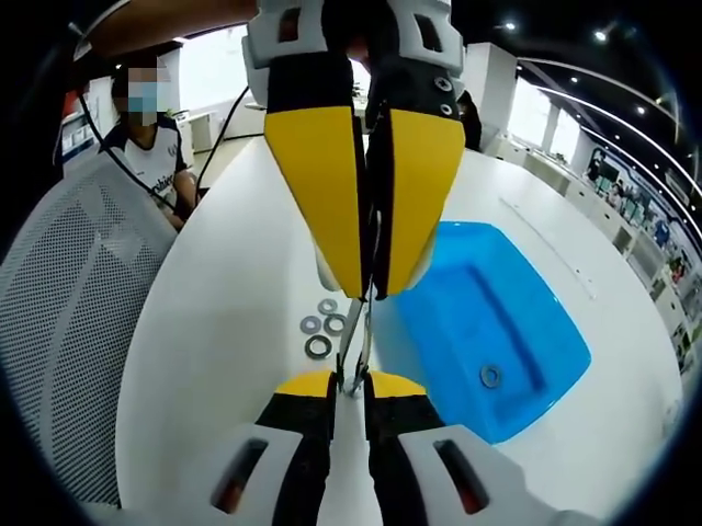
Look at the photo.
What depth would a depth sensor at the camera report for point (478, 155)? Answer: 76.1 centimetres
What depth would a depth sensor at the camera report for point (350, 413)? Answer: 12.1 centimetres
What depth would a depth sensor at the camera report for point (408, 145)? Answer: 4.8 centimetres
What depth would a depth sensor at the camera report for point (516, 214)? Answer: 36.8 centimetres
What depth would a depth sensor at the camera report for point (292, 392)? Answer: 8.0 centimetres
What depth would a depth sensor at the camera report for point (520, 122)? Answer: 299.9 centimetres
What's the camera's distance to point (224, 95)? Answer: 283.9 centimetres
